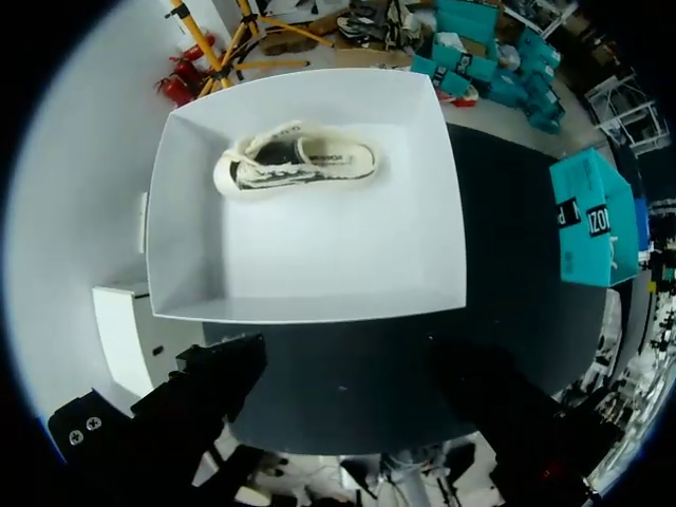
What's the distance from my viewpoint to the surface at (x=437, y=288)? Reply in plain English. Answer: Relative to the camera, the surface at (x=437, y=288) sits at a depth of 28.1 cm.
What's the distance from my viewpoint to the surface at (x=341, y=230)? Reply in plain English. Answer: Relative to the camera, the surface at (x=341, y=230) sits at a depth of 34.2 cm.
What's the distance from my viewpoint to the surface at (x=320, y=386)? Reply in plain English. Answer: Relative to the camera, the surface at (x=320, y=386) sits at a depth of 34.9 cm.
